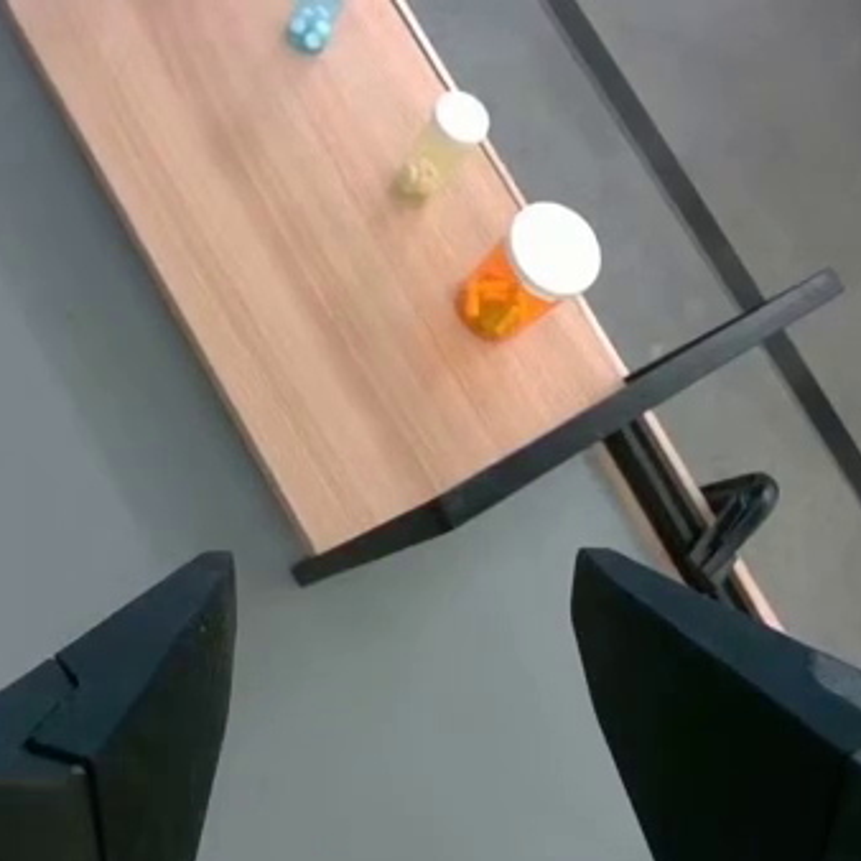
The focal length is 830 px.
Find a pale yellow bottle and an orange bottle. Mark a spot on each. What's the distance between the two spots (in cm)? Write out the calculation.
Pale yellow bottle: pixel (457, 128), depth ≈ 37.4 cm
Orange bottle: pixel (536, 271), depth ≈ 36.1 cm
Gap across the image ≈ 7.5 cm
Depth gap = 37.4 − 36.1 = 1.3 cm
Distance = √(gap across the image² + depth gap²) = √(7.5² + 1.3²) = 7.6 cm
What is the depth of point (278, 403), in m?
0.381
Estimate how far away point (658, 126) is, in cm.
165.2
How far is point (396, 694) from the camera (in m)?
0.408
